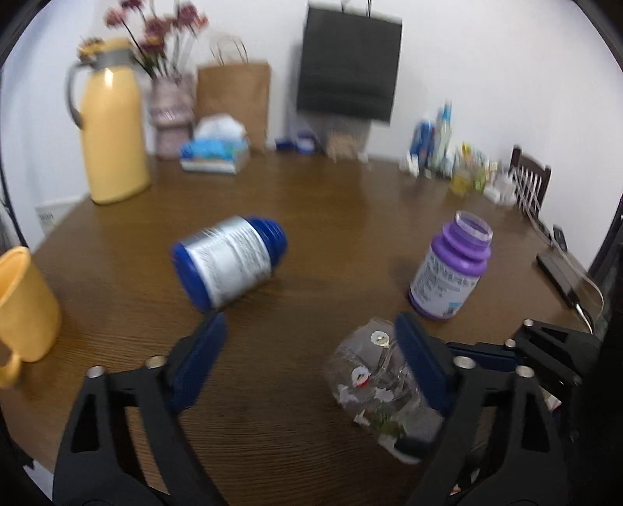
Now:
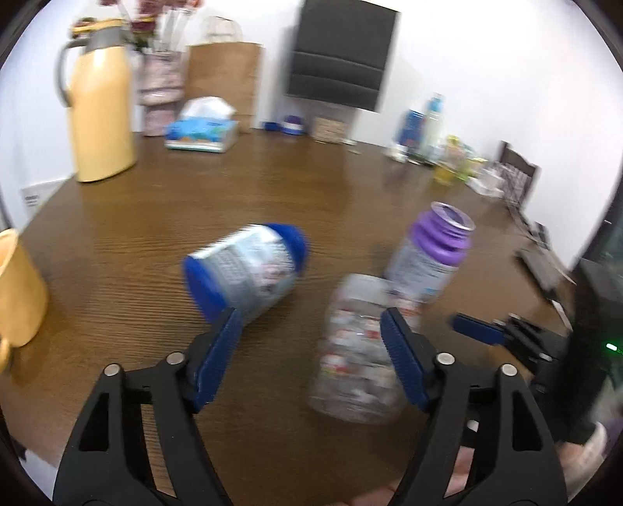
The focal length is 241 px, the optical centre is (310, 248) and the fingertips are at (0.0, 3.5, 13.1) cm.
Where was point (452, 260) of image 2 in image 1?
[473, 271]
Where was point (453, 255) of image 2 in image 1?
[474, 265]
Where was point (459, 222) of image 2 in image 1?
[479, 230]
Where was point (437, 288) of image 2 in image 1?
[458, 301]
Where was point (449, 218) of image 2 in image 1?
[469, 228]
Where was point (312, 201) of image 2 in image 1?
[328, 219]
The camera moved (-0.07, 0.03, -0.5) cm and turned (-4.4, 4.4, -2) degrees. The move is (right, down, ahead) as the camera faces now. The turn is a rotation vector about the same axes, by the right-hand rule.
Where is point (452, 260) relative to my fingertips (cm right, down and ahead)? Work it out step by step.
Same point in image 1: (473, 271)
Lens distortion: too large to triangulate
Estimated depth ≈ 19.3 cm
Right of the camera ≈ 13.0 cm
Down from the camera ≈ 1.2 cm
Offset = (right, down, depth) - fingertips = (13.0, 1.2, 19.3) - (0.0, 3.5, 13.1) = (13.0, -2.3, 6.2) cm
Between the fingers? no
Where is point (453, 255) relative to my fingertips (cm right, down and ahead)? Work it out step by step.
Same point in image 1: (474, 265)
Lens distortion: too large to triangulate
Estimated depth ≈ 19.2 cm
Right of the camera ≈ 13.1 cm
Down from the camera ≈ 0.7 cm
Offset = (right, down, depth) - fingertips = (13.1, 0.7, 19.2) - (0.0, 3.5, 13.1) = (13.1, -2.8, 6.1) cm
Between the fingers? no
